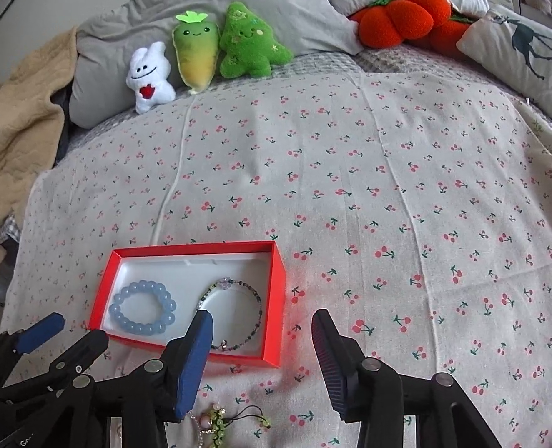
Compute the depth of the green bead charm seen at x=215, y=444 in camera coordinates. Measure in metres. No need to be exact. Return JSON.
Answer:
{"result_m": 0.15}
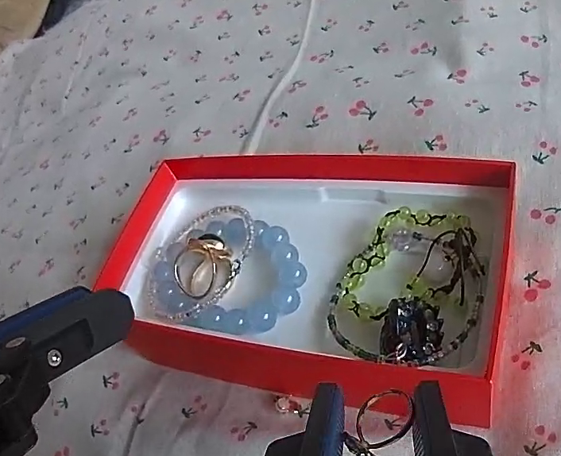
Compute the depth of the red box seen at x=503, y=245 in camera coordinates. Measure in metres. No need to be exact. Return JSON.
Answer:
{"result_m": 0.16}
